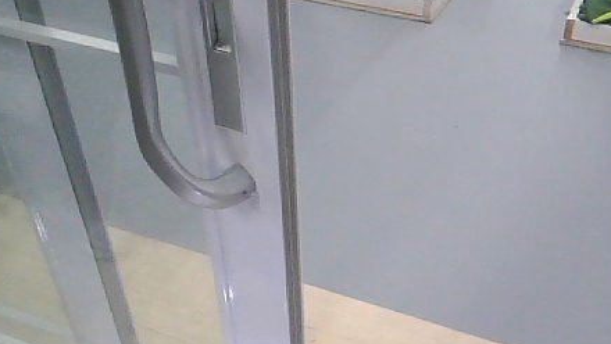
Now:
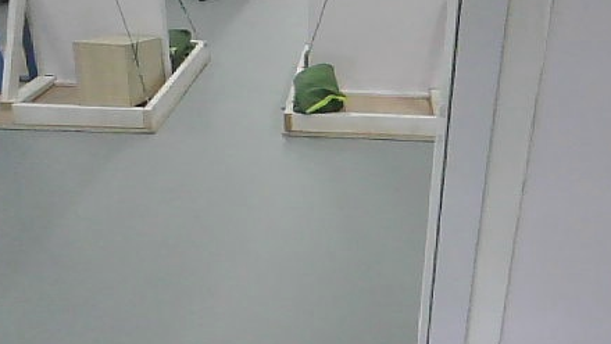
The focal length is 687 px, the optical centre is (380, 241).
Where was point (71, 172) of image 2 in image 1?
[350, 55]
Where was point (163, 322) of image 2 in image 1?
[408, 233]
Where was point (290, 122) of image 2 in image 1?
[572, 30]
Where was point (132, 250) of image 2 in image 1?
[392, 150]
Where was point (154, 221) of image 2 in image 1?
[416, 122]
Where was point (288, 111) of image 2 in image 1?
[571, 17]
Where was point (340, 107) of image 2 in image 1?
out of view
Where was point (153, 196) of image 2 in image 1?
[419, 94]
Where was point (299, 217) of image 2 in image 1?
[559, 145]
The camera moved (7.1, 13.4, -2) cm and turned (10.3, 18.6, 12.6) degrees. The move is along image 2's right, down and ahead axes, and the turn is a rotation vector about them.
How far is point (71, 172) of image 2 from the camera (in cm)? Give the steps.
Match in image 1: (350, 55)
Lens distortion: small
Corrected for the turn = (350, 55) rotated by (-10.3, -18.6, -12.6) degrees = (92, 210)
Parallax in y = 210 - 172 = 38 px
Pixels from centre = 210 - 241 = -31 px
Depth = (focal length * move down - pixels from centre * move ahead) / parallax = (687 * 13.4 - (-31) * (-2)) / 38 = (9205.8 - 62) / 38 = 9143.8 / 38 = 240.6 cm
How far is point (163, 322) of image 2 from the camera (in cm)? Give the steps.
Match in image 1: (408, 233)
Lens distortion: small
Corrected for the turn = (408, 233) rotated by (-10.3, -18.6, -12.6) degrees = (191, 379)
Parallax in y = 379 - 322 = 57 px
Pixels from centre = 379 - 241 = 138 px
Depth = (focal length * move down - pixels from centre * move ahead) / parallax = (687 * 13.4 - 138 * (-2)) / 57 = (9205.8 - (-276)) / 57 = 9481.8 / 57 = 166.3 cm
